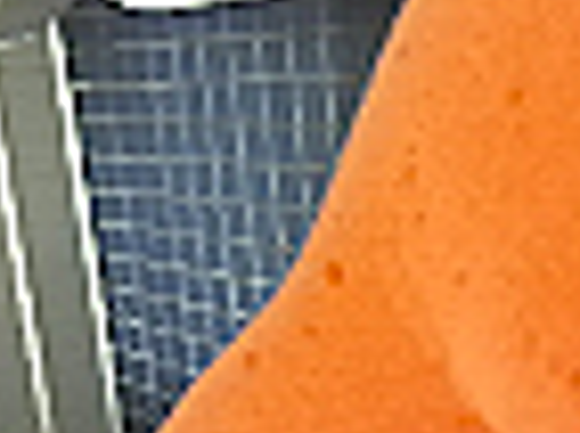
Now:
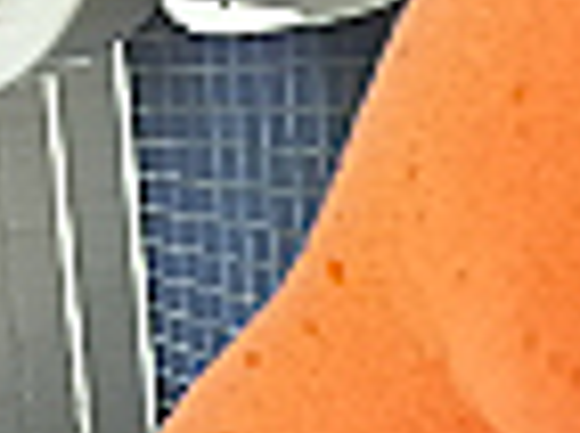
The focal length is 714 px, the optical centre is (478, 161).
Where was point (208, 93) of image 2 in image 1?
[149, 71]
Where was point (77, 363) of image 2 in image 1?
[30, 338]
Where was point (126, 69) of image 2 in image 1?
[61, 48]
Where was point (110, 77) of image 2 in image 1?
[45, 57]
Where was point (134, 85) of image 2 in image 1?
[73, 65]
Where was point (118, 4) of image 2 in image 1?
out of view
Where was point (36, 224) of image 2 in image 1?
out of view
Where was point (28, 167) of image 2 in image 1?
out of view
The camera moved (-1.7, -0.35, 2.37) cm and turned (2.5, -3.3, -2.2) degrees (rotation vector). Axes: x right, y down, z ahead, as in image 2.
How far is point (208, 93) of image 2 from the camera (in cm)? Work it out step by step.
Match in image 1: (149, 71)
Lens distortion: small
Without the rotation = (149, 71) rotated by (-2.5, 3.3, 2.2) degrees = (202, 93)
Disparity in x = 202 − 208 = -6 px, too small to triangulate
Depth ≈ 99.8 cm
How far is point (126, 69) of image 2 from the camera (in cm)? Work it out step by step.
Match in image 1: (61, 48)
Lens distortion: small
Without the rotation = (61, 48) rotated by (-2.5, 3.3, 2.2) degrees = (121, 68)
Disparity in x = 121 − 126 = -5 px, too small to triangulate
Depth ≈ 110.8 cm
